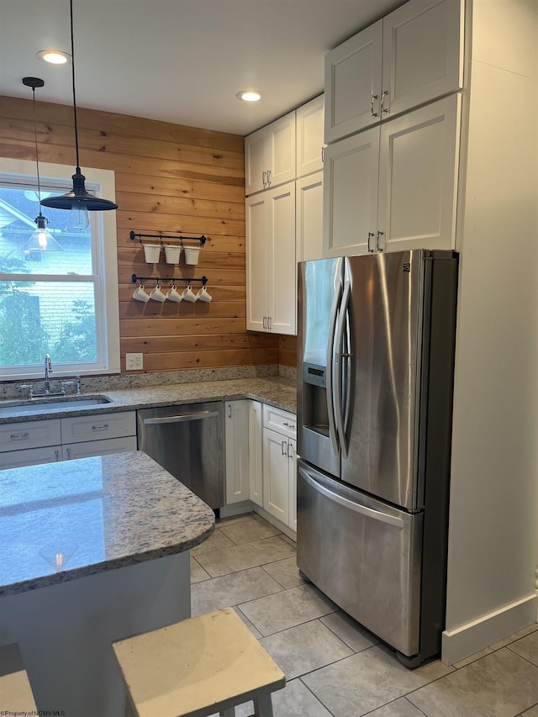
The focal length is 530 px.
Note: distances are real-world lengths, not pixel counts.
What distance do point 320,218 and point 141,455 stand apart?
172 centimetres

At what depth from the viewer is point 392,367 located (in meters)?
2.01

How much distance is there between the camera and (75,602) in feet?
4.31

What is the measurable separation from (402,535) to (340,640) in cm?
61

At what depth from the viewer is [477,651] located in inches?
85.5

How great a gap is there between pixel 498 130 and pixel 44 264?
8.58ft

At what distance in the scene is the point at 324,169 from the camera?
259 centimetres

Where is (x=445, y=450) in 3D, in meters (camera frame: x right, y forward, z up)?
(0.67, 2.02, -0.35)

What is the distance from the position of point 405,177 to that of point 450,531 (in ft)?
4.60

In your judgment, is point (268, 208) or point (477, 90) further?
point (268, 208)

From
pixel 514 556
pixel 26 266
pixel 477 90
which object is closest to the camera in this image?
pixel 477 90

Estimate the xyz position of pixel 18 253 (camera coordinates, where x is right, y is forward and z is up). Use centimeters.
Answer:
(-151, 321, 63)

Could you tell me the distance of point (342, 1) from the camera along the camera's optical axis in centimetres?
209

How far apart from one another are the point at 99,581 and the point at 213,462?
1996mm

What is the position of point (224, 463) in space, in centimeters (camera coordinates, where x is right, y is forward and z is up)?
(-29, 338, -67)

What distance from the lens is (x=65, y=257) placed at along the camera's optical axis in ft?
11.0

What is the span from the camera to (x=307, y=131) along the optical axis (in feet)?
10.1

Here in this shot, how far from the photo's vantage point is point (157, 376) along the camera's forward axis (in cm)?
362

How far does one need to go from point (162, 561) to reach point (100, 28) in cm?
220

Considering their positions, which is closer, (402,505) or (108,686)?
(108,686)

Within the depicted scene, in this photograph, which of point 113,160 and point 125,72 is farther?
point 113,160

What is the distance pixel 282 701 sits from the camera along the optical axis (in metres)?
1.93

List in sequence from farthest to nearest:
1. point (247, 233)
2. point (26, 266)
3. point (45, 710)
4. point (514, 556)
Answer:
1. point (247, 233)
2. point (26, 266)
3. point (514, 556)
4. point (45, 710)
